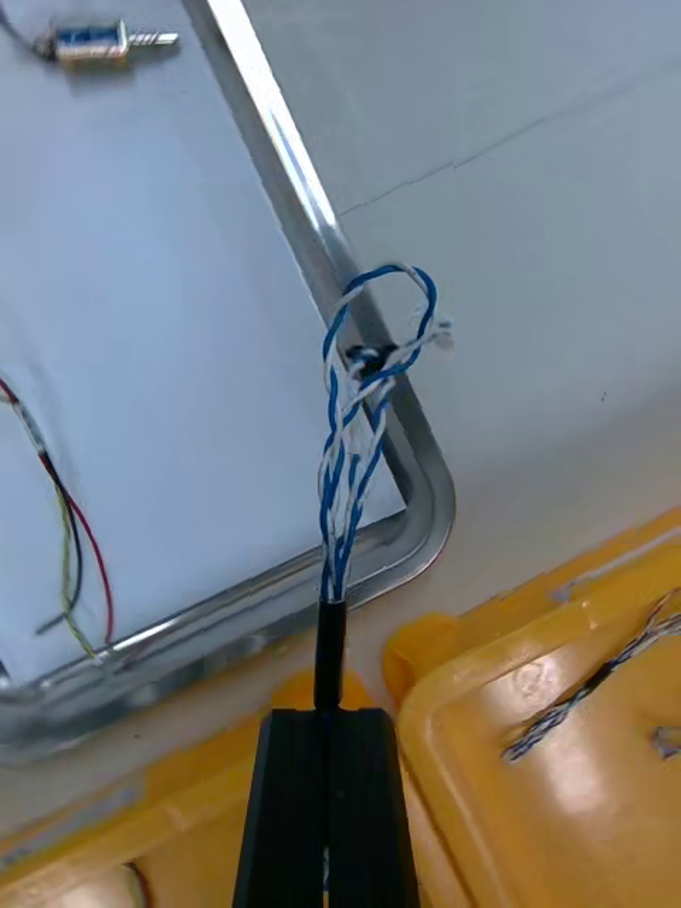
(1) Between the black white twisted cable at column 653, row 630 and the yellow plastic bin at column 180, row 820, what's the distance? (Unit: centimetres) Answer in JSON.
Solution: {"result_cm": 25.7}
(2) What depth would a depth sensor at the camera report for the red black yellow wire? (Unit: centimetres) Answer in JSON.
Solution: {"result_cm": 26.9}
